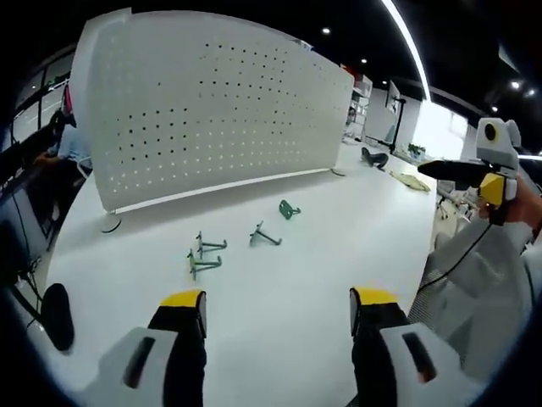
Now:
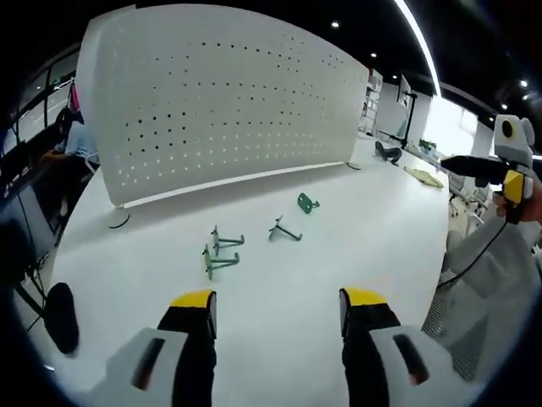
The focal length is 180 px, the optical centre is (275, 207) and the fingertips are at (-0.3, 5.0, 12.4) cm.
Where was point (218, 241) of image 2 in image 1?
[201, 245]
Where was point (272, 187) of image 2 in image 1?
[255, 194]
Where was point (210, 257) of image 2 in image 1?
[194, 260]
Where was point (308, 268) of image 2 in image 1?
[288, 271]
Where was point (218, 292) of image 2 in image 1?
[207, 291]
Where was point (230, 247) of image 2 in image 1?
[213, 251]
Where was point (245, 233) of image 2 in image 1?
[227, 238]
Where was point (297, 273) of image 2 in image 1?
[277, 276]
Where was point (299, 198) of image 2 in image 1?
[280, 205]
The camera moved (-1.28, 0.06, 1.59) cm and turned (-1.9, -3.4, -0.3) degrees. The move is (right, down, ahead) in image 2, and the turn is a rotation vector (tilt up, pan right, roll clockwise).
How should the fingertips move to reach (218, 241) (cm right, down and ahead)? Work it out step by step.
Match in image 1: (201, 245)
Lens distortion: small
With the camera's turn undone = (201, 245) rotated by (1.9, 3.4, 0.3) degrees = (213, 238)
Shift in x = 213 - 218 = -5 px, too small to triangulate
Depth ≈ 21.5 cm
Right of the camera ≈ -7.2 cm
Down from the camera ≈ 4.2 cm
Offset = (right, down, depth) - fingertips = (-7.2, 4.2, 21.5) - (-0.3, 5.0, 12.4) = (-6.9, -0.8, 9.1) cm
Between the fingers? no
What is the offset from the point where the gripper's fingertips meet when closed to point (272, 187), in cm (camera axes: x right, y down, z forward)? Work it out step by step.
Match in image 1: (255, 194)
Lens distortion: small
With the camera's turn undone = (255, 194) rotated by (1.9, 3.4, 0.3) degrees = (266, 188)
Shift in x = 266 - 272 = -6 px, too small to triangulate
Depth ≈ 37.8 cm
Right of the camera = (x - centre x) × depth / focal length = (272 - 275) × 37.8 / 180 = -0.6 cm
Down from the camera = (y - centre y) × depth / focal length = (187 - 207) × 37.8 / 180 = -4.2 cm
Offset = (right, down, depth) - fingertips = (-0.6, -4.2, 37.8) - (-0.3, 5.0, 12.4) = (-0.3, -9.2, 25.4) cm
Between the fingers? no
